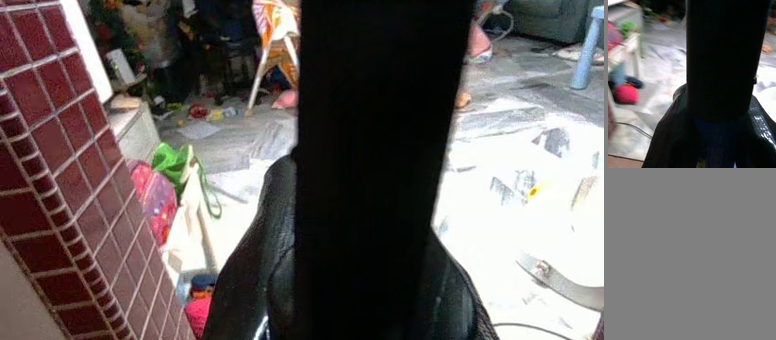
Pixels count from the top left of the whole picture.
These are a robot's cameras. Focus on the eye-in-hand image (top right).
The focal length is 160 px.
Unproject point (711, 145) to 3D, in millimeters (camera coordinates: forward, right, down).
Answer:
(64, 8, 25)

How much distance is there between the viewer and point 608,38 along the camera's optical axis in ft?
2.77

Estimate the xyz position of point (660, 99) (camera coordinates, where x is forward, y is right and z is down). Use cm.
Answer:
(111.0, -22.0, 10.7)

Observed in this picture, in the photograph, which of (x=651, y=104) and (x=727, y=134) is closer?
(x=727, y=134)

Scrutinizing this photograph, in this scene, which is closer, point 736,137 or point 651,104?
point 736,137

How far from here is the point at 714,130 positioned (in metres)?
0.06

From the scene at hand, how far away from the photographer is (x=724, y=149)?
2.57 inches

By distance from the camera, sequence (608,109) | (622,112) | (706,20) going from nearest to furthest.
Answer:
(706,20), (608,109), (622,112)

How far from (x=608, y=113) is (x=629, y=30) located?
50.8 centimetres

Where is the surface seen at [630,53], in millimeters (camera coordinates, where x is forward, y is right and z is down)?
(1011, -388, -195)

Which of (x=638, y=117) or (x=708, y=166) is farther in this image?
(x=638, y=117)

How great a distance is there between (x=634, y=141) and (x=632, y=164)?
114mm

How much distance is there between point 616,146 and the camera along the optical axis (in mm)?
845

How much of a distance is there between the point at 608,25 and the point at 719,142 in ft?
3.25

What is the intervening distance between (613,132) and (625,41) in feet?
1.71

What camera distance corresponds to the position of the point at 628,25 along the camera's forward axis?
1022 mm

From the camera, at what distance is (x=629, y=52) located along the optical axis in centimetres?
100.3

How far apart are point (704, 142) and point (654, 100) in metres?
1.07

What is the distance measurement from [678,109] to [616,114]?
40.97 inches

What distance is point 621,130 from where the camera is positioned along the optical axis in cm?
90.6

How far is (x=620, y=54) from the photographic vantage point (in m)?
0.91

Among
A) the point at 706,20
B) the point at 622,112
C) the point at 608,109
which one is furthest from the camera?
the point at 622,112

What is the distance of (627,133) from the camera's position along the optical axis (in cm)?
89.6
